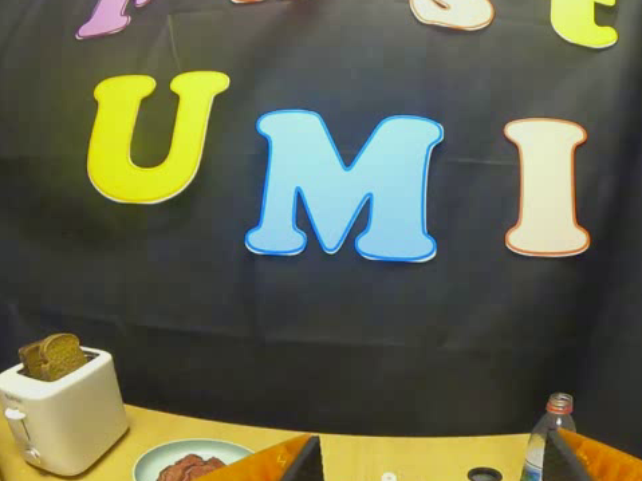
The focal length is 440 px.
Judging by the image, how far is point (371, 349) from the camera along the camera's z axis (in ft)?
2.520

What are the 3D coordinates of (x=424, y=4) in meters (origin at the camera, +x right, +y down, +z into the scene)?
(0.190, -0.598, 0.806)

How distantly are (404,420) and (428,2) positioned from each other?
100.1 cm

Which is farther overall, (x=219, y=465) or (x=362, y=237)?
(x=362, y=237)

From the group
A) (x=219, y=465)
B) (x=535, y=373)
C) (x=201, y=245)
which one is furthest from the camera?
(x=201, y=245)

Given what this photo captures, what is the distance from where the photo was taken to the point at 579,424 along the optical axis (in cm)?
65.2

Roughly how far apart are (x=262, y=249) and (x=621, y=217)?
703 mm

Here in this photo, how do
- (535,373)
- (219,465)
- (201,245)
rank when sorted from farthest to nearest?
(201,245)
(535,373)
(219,465)

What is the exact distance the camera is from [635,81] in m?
0.702

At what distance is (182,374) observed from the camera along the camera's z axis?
82.9 cm

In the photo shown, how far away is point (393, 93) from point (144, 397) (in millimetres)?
889

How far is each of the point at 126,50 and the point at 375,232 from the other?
76.9 centimetres

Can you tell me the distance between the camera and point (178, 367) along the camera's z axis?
0.831m

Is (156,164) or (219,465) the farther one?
(156,164)

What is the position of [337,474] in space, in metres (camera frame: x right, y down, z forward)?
(0.003, 0.393, 0.558)

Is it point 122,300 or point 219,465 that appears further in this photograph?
point 122,300

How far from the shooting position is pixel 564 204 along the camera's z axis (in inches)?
27.92

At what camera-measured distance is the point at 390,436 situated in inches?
29.60

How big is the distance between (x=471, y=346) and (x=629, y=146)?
0.568m

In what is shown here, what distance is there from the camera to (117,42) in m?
0.862

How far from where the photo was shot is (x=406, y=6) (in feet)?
2.658

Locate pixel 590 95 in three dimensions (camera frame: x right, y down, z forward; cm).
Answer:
(53.6, -35.7, 72.1)

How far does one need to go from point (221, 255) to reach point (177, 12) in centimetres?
66.1
